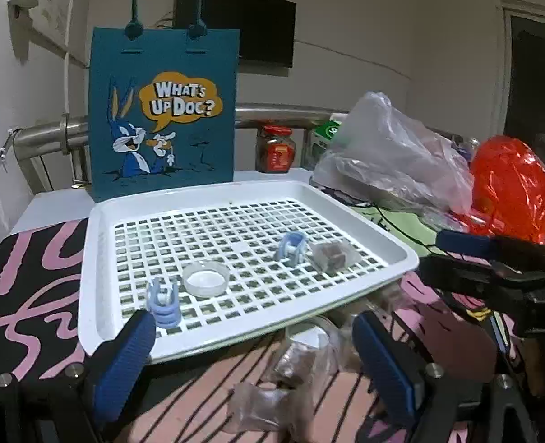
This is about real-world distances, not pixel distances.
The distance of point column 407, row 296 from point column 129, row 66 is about 50.1 cm.
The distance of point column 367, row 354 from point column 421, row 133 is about 49.8 cm.
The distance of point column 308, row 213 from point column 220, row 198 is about 12.7 cm.
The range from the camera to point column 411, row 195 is 45.0 cm.
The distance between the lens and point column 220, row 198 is 38.6 cm.
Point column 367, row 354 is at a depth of 9.3 cm.
